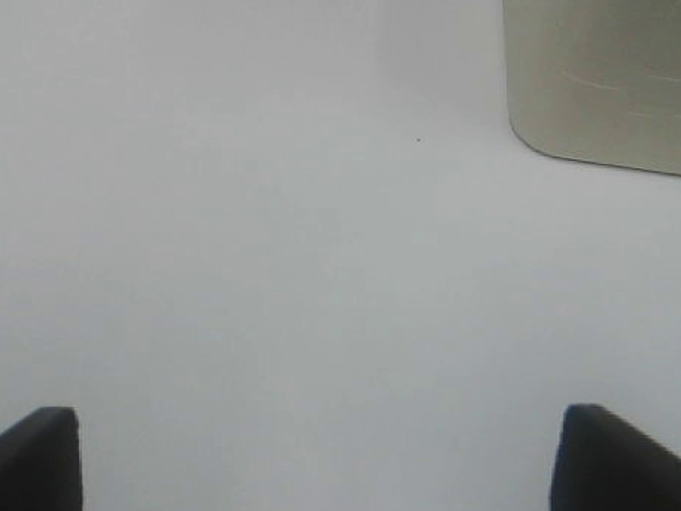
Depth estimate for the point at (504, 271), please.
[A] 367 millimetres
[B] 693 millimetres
A

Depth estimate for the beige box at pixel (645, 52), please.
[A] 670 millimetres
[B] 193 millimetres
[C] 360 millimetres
C

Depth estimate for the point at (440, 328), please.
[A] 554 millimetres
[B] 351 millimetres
B

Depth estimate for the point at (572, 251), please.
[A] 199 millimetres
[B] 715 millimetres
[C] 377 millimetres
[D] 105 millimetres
C

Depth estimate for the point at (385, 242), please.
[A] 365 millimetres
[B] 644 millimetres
A

